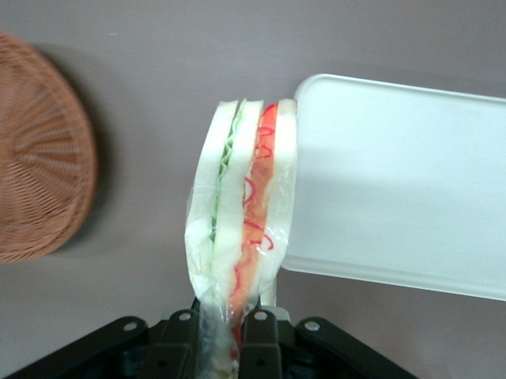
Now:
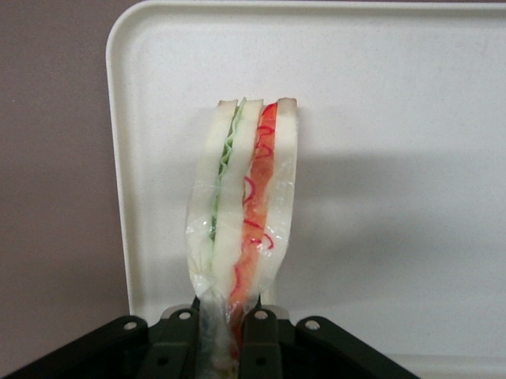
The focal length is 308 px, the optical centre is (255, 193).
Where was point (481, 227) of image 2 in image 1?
[468, 204]
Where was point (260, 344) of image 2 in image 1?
on the gripper
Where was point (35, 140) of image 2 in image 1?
hidden
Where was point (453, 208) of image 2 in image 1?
[455, 192]
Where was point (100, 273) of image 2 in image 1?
hidden
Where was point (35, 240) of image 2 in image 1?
hidden
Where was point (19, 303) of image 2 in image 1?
hidden
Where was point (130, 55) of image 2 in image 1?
[304, 94]
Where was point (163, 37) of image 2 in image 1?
[322, 88]
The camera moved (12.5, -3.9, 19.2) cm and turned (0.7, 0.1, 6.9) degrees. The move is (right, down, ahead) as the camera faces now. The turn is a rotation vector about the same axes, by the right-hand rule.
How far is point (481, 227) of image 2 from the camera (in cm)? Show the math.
Match in image 1: (468, 204)
Lens distortion: small
With the camera's turn undone = (468, 204) rotated by (-0.7, -0.1, -6.9) degrees = (467, 182)
Parallax in y = 182 - 227 = -45 px
Pixels from centre = 182 - 193 = -11 px
Depth = (focal length · move down - pixels from centre · move ahead) / parallax = (308 · (-3.9) - (-11) · 19.2) / (-45) = (-1201.2 - (-211.2)) / (-45) = -990 / (-45) = 22.0 cm
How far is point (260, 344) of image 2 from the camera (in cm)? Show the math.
Match in image 1: it moves with the camera, so can't triangulate
Depth by eye ≈ 9.4 cm
